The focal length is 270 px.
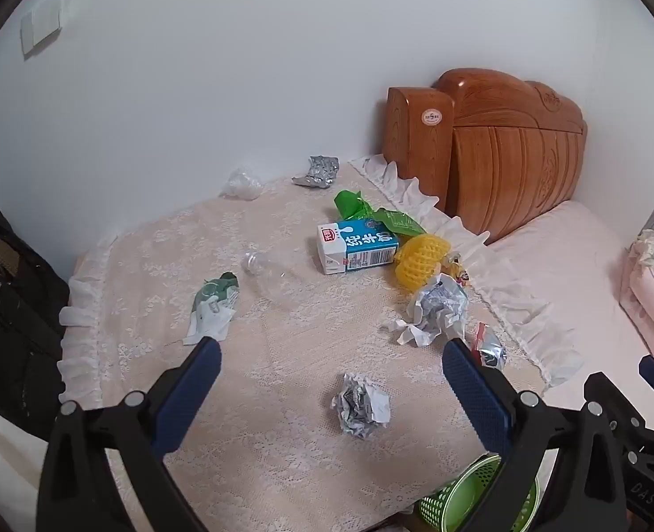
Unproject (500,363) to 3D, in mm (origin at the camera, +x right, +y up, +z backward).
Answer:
(205, -116, -261)

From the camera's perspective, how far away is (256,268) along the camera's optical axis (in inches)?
15.59

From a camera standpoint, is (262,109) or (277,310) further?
(262,109)

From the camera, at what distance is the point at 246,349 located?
31.2 centimetres

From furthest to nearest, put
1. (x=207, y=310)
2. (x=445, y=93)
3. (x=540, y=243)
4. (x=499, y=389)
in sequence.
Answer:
(x=540, y=243), (x=445, y=93), (x=207, y=310), (x=499, y=389)

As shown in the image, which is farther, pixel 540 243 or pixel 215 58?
pixel 540 243

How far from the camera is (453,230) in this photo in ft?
1.431

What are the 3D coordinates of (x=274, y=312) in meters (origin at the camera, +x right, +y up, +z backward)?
(-0.068, -0.061, -0.347)

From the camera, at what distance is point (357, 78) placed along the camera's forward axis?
461mm

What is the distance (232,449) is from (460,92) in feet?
2.469

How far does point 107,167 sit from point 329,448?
1.858 feet

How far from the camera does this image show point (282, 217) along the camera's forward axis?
0.472m

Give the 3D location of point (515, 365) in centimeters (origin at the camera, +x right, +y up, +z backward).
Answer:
(24.3, -12.9, -27.3)

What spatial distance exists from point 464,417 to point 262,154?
54.9 cm

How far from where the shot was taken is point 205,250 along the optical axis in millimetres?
422

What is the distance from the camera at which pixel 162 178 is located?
1.432 feet

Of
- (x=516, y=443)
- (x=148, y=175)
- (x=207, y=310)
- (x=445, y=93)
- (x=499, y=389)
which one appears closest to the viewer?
(x=516, y=443)

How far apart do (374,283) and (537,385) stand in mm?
274

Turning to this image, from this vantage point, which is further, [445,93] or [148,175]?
[445,93]

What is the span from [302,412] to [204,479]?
0.460 ft

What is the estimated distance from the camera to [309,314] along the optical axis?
0.345 m

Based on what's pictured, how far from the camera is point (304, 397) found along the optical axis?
27.3 centimetres

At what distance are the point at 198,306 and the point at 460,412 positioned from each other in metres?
0.337
